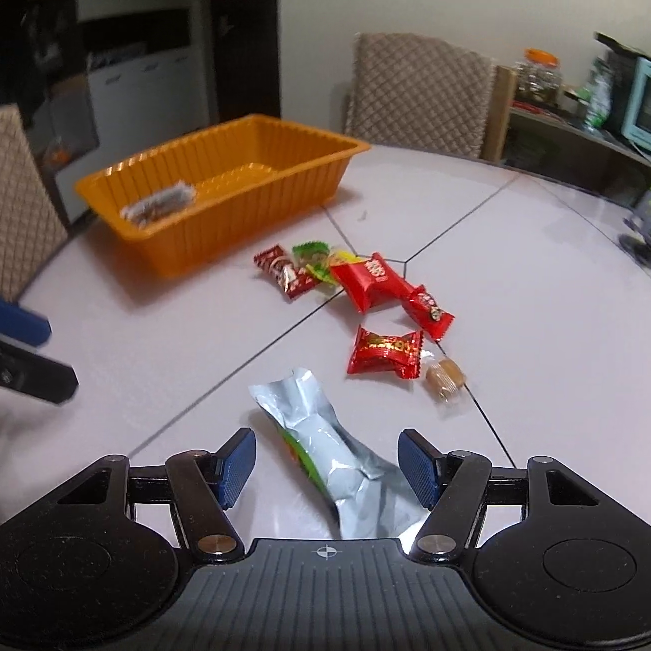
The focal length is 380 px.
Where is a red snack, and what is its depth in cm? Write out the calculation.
Location: (375, 353)
Endpoints: (353, 349), (420, 355)
Apparent size = √((420 − 353)² + (355 − 349)²) = 67 px
Actual size ≈ 4.3 cm
Distance from the camera = focal length × actual size / apparent size = 380 × 4.3 / 67 = 24.4 cm
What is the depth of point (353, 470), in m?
0.18
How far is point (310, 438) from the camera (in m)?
0.18
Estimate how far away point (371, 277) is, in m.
0.26
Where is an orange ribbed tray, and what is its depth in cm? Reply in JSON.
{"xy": [239, 195], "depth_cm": 28.1}
